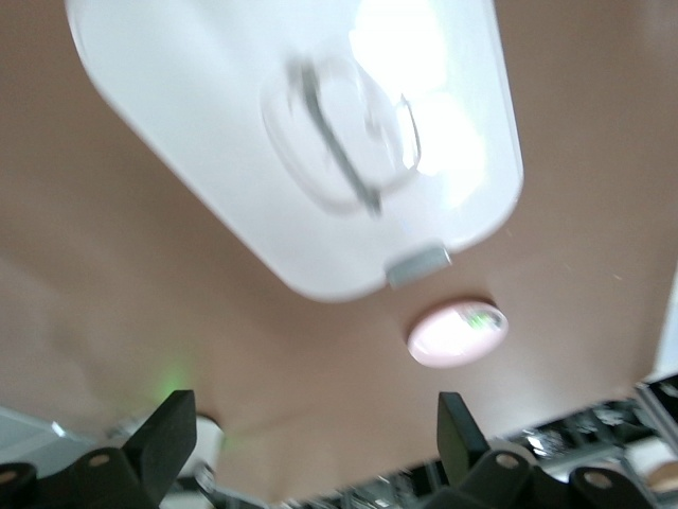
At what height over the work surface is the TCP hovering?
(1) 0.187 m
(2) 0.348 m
(2) 0.348 m
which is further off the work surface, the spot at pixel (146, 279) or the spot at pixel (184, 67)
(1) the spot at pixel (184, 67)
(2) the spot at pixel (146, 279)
(1) the spot at pixel (184, 67)
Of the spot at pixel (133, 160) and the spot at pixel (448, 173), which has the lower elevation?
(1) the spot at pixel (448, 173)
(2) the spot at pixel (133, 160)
(2) the spot at pixel (133, 160)
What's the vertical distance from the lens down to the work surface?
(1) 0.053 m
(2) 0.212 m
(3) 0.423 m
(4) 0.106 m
(3) 0.423 m
